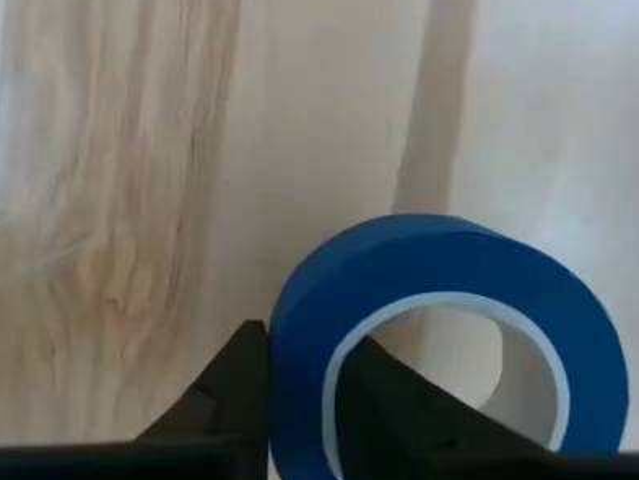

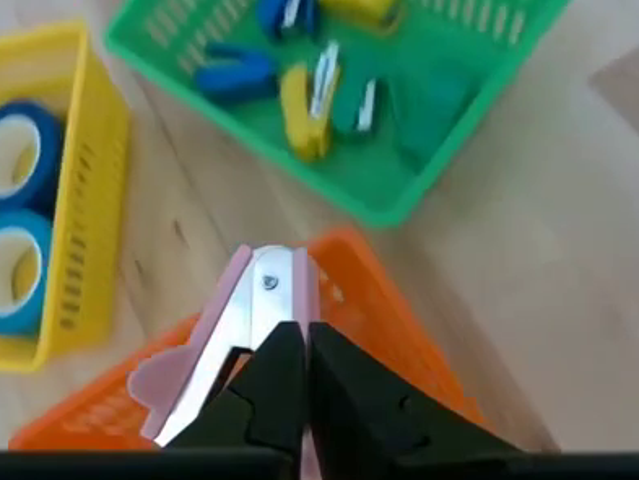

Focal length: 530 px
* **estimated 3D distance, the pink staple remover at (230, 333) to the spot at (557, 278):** 13.9 cm
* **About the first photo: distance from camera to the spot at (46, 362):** 10.9 cm
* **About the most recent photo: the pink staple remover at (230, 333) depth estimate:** 12.2 cm
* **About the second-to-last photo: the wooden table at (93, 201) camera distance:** 10.8 cm
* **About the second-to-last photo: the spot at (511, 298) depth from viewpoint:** 8.8 cm
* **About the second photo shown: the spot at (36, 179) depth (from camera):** 24.5 cm
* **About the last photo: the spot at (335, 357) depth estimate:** 8.7 cm
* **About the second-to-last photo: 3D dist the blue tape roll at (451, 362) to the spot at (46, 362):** 10.1 cm
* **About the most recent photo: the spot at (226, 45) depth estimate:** 25.0 cm
